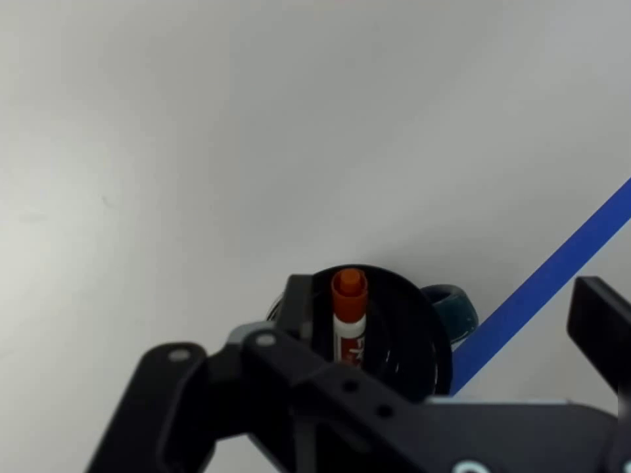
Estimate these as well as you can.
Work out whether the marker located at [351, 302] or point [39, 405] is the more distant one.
point [39, 405]

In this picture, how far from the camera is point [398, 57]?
about 35 centimetres

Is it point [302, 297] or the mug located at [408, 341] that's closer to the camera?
point [302, 297]

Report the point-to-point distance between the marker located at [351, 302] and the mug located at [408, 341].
about 5 centimetres

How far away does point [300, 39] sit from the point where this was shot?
about 34 centimetres

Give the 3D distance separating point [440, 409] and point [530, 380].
about 31 centimetres

